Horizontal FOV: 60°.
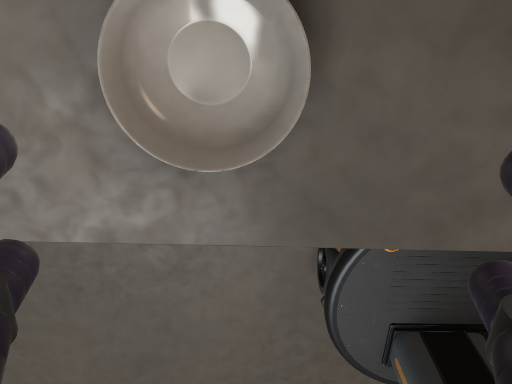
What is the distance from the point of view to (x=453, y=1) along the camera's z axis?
1.049 ft

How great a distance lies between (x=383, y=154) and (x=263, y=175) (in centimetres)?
10.2

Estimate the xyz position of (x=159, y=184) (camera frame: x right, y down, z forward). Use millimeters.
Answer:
(-82, -6, 376)

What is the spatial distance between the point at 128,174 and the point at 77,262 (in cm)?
107.8

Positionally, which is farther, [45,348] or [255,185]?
[45,348]

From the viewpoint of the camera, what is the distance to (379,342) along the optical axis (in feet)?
3.789

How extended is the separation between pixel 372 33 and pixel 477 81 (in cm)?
9.3

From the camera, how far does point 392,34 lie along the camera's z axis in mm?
329

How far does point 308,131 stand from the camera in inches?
14.15

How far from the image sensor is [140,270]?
135.2 cm

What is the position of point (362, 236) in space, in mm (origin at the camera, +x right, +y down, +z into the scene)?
(97, 41, 404)

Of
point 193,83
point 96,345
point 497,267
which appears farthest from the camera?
point 96,345

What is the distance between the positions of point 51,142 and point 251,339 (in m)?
1.254

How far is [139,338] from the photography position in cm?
146.9

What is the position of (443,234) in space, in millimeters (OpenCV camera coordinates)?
(171, 39, 405)

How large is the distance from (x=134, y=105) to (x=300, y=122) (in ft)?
0.422

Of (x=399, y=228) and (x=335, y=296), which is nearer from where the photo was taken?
(x=399, y=228)

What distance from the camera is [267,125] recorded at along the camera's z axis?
0.331 m

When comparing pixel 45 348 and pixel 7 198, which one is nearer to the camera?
pixel 7 198

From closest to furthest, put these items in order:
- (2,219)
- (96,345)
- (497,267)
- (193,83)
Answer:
(497,267) < (193,83) < (2,219) < (96,345)

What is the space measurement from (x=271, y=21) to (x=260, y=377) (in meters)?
1.472

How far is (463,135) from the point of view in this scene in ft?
1.195

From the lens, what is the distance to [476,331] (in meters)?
1.124
